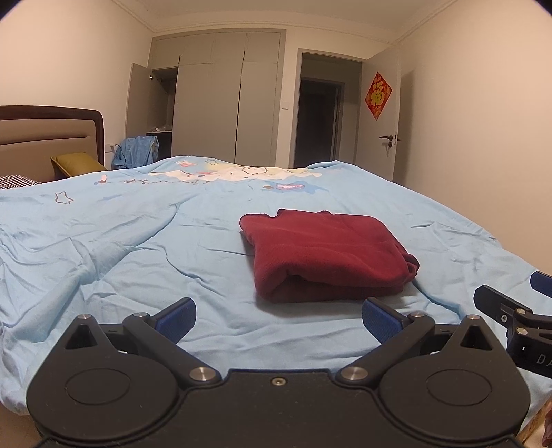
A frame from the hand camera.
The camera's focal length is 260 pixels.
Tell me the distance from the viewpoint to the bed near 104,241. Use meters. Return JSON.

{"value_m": 0.346}

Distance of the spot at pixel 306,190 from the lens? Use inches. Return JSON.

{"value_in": 38.1}

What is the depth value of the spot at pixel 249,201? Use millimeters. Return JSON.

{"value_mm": 765}

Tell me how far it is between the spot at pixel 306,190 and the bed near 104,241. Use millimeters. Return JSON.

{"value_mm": 752}

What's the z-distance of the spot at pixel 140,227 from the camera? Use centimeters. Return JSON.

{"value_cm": 44.5}

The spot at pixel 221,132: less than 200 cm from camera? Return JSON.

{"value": false}

